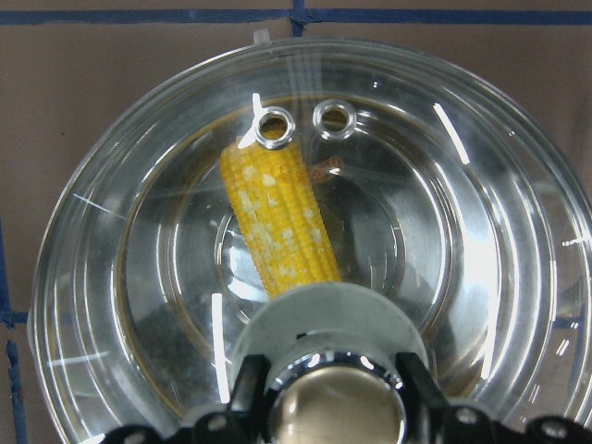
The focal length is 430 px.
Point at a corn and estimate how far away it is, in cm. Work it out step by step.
Location: (268, 185)
Edges: (239, 226), (315, 202)
Size in pixels = sqrt((315 - 239)^2 + (226 - 202)^2) = 80 px
Real size ≈ 4.5 cm
Depth = focal length * real size / size in pixels = 430 * 4.5 / 80 = 24.2 cm
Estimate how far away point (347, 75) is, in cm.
19.9
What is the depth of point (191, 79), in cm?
19.1
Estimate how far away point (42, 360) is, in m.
0.181
